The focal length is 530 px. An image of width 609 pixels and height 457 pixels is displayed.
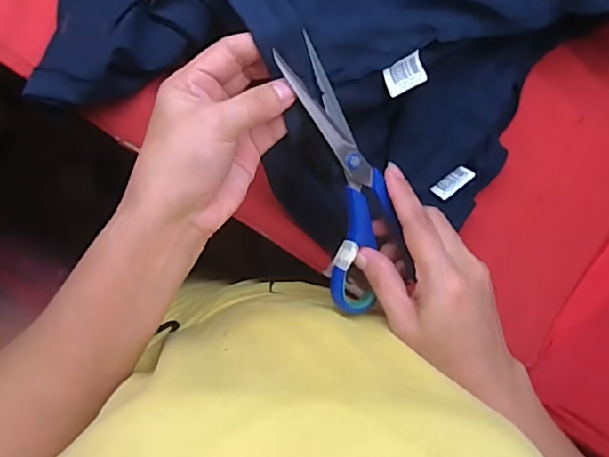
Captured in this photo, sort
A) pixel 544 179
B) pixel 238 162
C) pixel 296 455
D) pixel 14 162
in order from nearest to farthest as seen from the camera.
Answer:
pixel 296 455 → pixel 238 162 → pixel 544 179 → pixel 14 162

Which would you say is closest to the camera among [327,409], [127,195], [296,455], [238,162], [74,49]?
[296,455]

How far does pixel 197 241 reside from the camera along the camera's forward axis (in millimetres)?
305

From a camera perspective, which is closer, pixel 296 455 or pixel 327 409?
pixel 296 455

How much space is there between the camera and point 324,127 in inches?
12.28

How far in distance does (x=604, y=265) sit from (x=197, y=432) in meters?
0.385

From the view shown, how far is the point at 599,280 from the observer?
0.460 meters

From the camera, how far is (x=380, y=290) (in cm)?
33.0

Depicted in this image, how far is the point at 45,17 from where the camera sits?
421mm

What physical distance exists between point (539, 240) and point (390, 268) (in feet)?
0.653

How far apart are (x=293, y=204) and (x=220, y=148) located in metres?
0.157

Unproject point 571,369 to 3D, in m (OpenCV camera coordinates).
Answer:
(0.238, 0.125, 0.469)

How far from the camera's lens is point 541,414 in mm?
337

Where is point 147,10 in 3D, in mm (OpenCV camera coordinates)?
(-120, -166, 404)

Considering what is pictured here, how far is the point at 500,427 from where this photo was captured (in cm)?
26.0

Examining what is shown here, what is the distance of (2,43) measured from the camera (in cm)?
42.0

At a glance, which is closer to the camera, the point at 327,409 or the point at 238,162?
the point at 327,409

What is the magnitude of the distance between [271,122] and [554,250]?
0.952 ft

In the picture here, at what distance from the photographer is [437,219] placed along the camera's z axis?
0.334m

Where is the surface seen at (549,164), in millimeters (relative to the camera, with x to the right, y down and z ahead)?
(211, -55, 450)

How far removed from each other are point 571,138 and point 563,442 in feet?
0.815

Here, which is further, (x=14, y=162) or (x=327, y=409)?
(x=14, y=162)

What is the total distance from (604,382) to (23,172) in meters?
1.186
